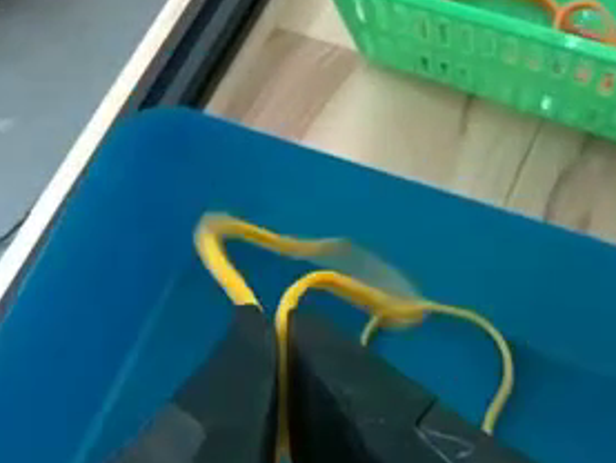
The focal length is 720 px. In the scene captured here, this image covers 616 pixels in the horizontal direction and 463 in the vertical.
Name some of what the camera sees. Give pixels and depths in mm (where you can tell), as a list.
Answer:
- blue basket (565,341): 214 mm
- yellow rubber band (388,308)

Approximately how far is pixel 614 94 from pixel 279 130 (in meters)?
0.110

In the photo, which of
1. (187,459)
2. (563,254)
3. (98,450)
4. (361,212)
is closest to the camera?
(187,459)

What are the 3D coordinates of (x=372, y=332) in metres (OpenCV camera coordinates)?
(0.019, 0.031, 0.229)

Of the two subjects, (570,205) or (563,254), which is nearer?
(563,254)

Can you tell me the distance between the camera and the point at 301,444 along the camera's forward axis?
9.1 cm

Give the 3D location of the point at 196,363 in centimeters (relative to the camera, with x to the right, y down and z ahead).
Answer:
(-3.7, 4.3, 23.4)

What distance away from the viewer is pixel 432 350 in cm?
22.7

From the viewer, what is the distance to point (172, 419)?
2.74 inches

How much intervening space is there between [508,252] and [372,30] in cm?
9.4

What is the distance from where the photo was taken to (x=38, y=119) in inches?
51.58

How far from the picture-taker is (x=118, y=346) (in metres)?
0.230

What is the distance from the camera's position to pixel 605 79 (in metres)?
0.209

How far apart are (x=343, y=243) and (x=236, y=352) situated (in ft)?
0.435

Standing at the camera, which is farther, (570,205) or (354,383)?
(570,205)

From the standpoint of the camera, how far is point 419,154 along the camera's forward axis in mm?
256

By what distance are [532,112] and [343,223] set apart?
0.278 feet

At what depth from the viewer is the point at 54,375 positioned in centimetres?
20.3
